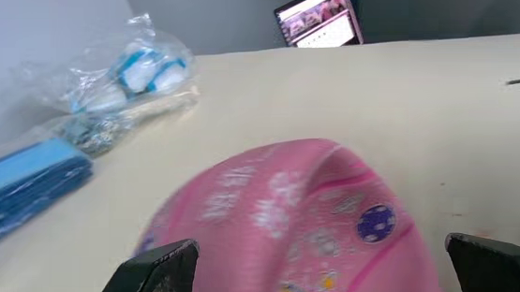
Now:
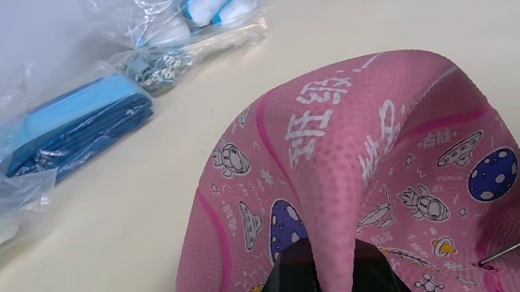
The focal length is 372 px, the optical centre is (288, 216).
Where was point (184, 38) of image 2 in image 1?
[120, 104]
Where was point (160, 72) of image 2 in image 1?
[99, 135]
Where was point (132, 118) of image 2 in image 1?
[71, 179]
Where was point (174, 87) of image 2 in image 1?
[113, 148]
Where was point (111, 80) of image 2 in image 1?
[49, 144]
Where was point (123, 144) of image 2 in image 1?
[63, 204]
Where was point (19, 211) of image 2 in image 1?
out of view
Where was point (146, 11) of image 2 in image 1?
[82, 79]
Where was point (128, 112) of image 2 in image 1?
[68, 174]
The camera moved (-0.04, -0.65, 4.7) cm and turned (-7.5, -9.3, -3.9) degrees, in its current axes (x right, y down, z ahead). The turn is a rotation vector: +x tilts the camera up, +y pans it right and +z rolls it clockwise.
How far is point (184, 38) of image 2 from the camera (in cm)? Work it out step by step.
Match in image 1: (120, 104)
Lens distortion: small
Without the rotation = (120, 104) rotated by (7.5, 9.3, 3.9) degrees = (191, 47)
Disparity in y = 47 - 38 = 9 px, too small to triangulate
Depth by eye ~ 58.7 cm
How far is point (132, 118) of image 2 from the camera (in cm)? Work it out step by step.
Match in image 1: (71, 179)
Lens distortion: small
Without the rotation = (71, 179) rotated by (7.5, 9.3, 3.9) degrees = (146, 122)
Disparity in x = 146 - 132 = 14 px
Pixels from centre = 146 - 288 = -142 px
Depth = (focal length * move right - pixels from centre * move ahead) / disparity = (372 * (-0.04) - (-142) * 4.7) / 14 = (-14.88 - (-667.4)) / 14 = 652.52 / 14 = 46.6 cm
